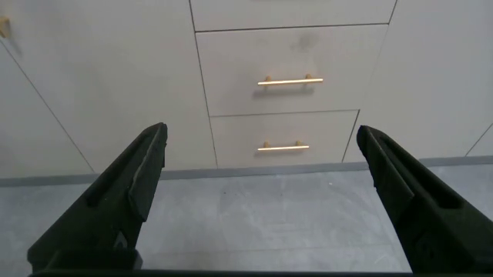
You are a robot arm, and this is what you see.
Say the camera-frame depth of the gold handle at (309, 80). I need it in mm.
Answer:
617
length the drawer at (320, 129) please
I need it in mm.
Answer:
411
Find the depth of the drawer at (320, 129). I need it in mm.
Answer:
755
